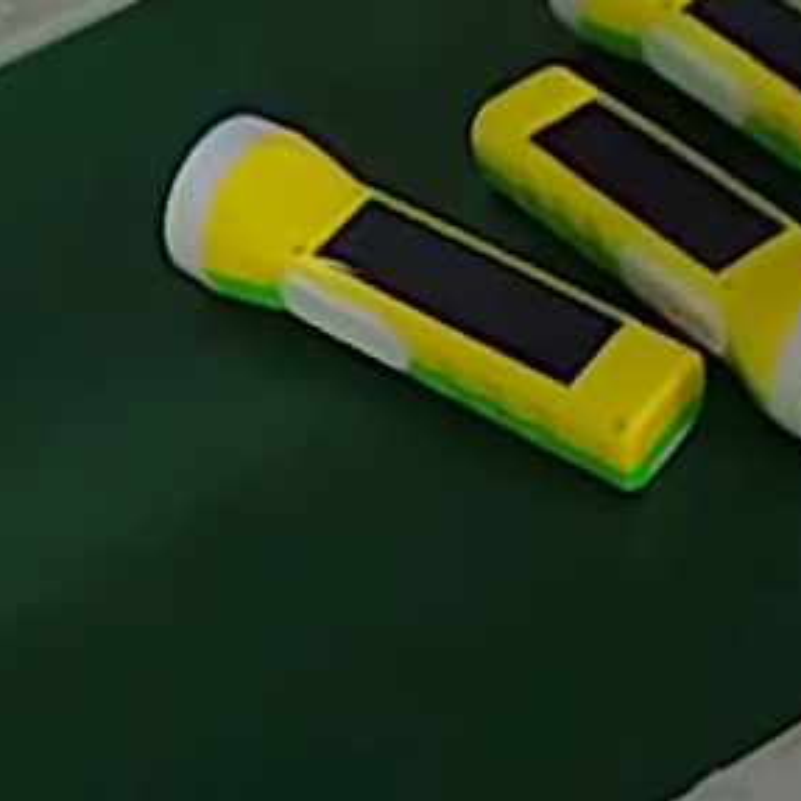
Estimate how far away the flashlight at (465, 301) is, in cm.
58.1
